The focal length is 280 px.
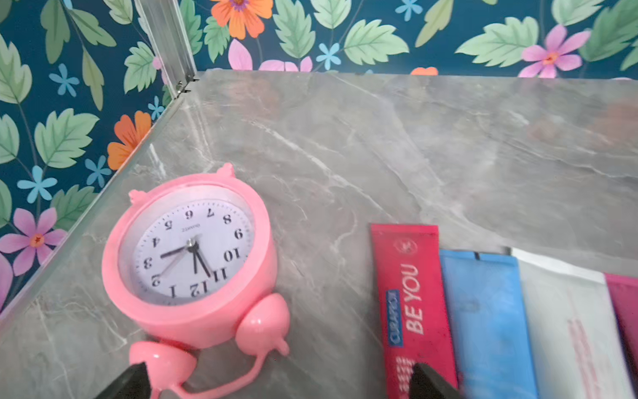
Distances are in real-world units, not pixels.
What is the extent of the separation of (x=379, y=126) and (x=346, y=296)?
183 millimetres

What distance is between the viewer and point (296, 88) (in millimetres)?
373

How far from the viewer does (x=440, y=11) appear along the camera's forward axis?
0.34 meters

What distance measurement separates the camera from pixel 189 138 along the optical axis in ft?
1.01

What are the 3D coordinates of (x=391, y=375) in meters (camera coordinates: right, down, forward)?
(0.036, 0.085, 0.145)

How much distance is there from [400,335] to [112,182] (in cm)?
29.2

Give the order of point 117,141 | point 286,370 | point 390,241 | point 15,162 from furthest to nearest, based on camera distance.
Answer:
point 117,141, point 15,162, point 390,241, point 286,370

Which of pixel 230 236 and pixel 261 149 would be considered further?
pixel 261 149

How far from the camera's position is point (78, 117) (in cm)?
28.8

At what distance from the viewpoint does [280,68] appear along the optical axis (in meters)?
0.41

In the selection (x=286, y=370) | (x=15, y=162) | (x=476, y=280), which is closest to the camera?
(x=286, y=370)

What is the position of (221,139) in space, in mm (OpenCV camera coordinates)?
(-110, -61, 305)

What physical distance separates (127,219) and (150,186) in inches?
3.76

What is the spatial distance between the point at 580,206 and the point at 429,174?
0.10 meters

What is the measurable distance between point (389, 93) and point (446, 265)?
0.23 metres

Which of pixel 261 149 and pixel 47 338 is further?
pixel 261 149

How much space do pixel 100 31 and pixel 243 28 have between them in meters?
0.17

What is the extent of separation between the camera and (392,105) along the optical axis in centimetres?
33.5

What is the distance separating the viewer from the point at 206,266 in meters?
0.17

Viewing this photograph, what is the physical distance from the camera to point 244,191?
191 mm

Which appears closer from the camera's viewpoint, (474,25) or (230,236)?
(230,236)

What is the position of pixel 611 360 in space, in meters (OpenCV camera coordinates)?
(0.139, 0.073, 0.148)

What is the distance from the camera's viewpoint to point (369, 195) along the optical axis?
243mm
